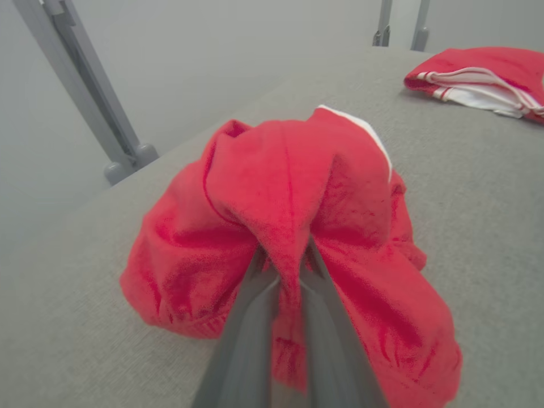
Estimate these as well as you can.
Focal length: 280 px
Operator: Please tell me the depth of the spot at 442,100 as seen from the camera. (in cm) Digits only.
Robot: 33.3
Operator: Please tell me the depth of the spot at 47,283 as seen from the camera. (in cm) Digits only.
Robot: 22.9
Operator: Please tell me the depth of the spot at 37,263 as seen from the camera. (in cm) Digits only.
Robot: 25.0
